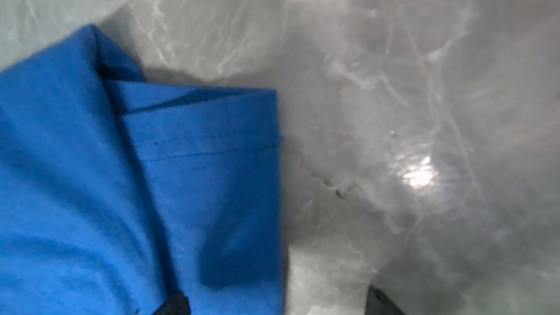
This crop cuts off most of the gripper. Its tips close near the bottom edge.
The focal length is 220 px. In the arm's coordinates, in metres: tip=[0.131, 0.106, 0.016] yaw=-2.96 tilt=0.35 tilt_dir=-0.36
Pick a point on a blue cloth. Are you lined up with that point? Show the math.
Blue cloth: at (113, 179)
Going straight down, the gripper lands at: (273, 292)
Offset right in the picture: about -0.068 m
Offset up in the picture: about 0.047 m
Picture right, in the arm's axes = (cos(yaw), sin(yaw)) = (cos(-2.96), sin(-2.96)) = (-0.984, -0.181)
Picture up, in the arm's axes = (-sin(yaw), cos(yaw)) = (0.181, -0.984)
Move = offset right * picture right + offset up * picture up = -0.068 * (-0.984, -0.181) + 0.047 * (0.181, -0.984) = (0.075, -0.034) m
New position = tip + move = (0.131, 0.106) + (0.075, -0.034) = (0.206, 0.072) m
Distance to move = sqrt(0.075^2 + (-0.034)^2) = 0.082 m
Lined up (within 0.02 m)? 0.082 >= 0.02, so no
